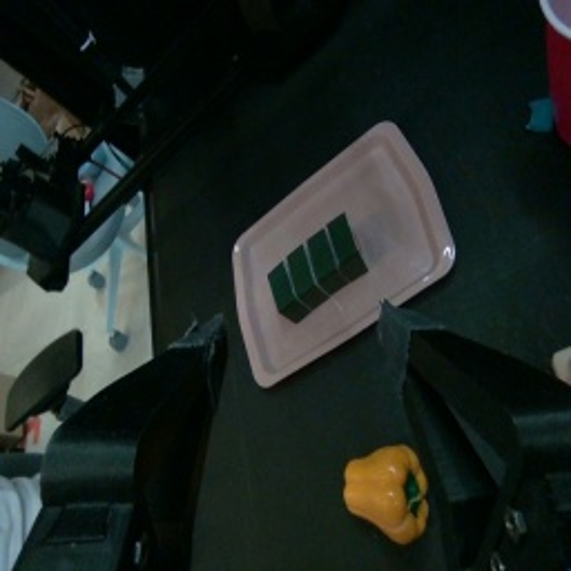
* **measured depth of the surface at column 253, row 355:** 38cm
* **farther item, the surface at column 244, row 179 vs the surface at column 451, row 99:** The surface at column 244, row 179
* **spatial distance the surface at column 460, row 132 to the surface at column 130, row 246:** 185cm
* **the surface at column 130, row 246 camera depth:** 189cm
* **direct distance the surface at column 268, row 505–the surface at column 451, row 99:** 35cm
